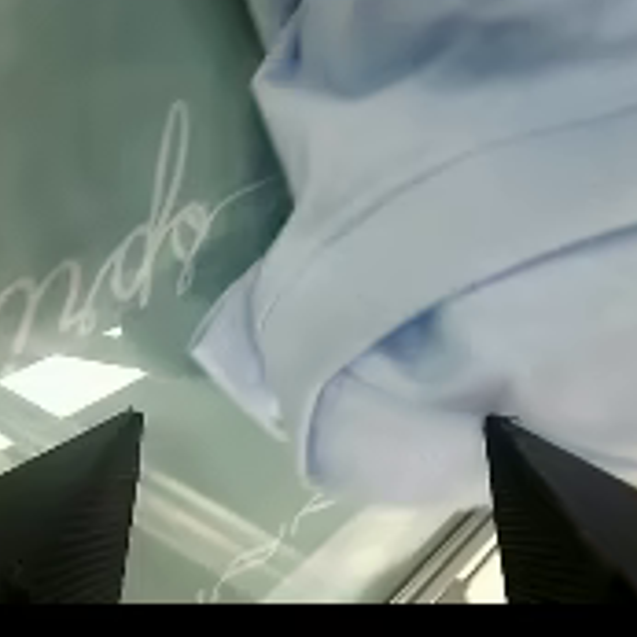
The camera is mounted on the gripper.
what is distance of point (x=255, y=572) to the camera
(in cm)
Maybe 27.1 centimeters.
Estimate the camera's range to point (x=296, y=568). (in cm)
28.9 centimeters or so.
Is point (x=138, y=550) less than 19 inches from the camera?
yep
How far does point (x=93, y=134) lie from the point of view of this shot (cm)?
Its depth is about 18.3 centimeters.
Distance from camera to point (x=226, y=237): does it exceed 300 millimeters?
nope
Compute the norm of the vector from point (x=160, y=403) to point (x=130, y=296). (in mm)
31 millimeters or so.
